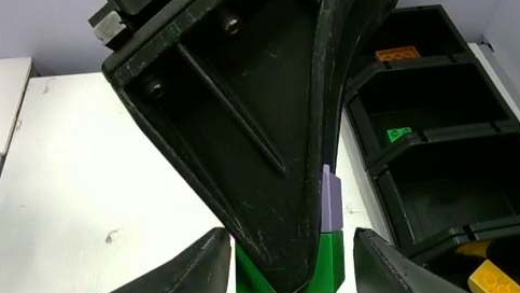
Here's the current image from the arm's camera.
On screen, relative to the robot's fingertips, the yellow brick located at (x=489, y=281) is lower.
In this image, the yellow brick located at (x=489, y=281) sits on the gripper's right.
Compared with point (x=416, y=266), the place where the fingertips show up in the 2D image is higher.
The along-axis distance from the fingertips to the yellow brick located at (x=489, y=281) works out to 11.9cm.
